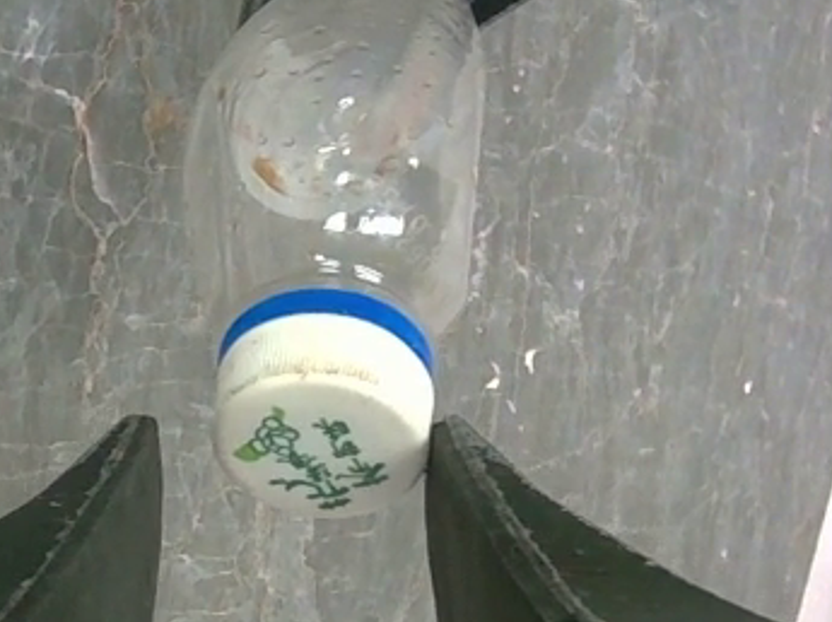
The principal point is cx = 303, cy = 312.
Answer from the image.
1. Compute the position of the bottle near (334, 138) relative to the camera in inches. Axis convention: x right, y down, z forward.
[0.2, -1.1, 6.4]
